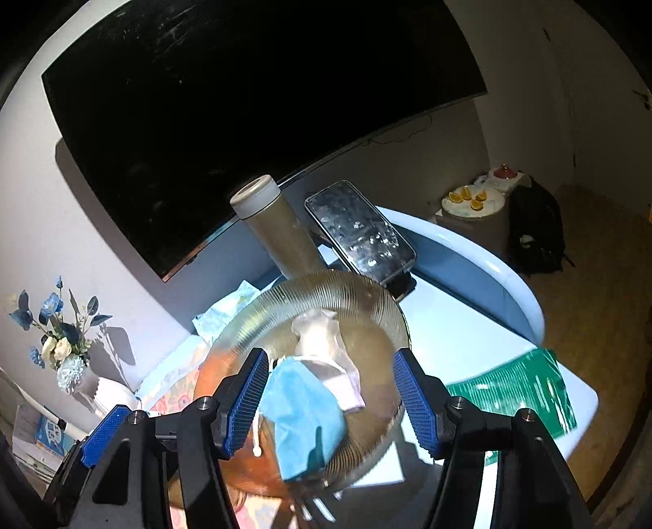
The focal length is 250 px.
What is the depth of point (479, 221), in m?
0.60
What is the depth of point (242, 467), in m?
0.20
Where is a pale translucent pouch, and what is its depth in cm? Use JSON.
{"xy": [318, 334], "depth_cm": 29.3}
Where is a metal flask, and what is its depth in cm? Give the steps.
Position in the image: (281, 228)
Edges: (261, 243), (297, 219)
Apparent size = sqrt((297 - 261)^2 + (243 - 219)^2) = 43 px
Physical size: about 6.3 cm
Distance = focal length * physical size / apparent size = 250 * 6.3 / 43 = 36.6 cm
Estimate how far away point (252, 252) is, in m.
0.52
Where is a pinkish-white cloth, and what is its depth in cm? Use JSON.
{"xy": [351, 391], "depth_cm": 24.9}
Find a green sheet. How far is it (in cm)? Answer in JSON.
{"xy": [522, 391], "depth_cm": 16.4}
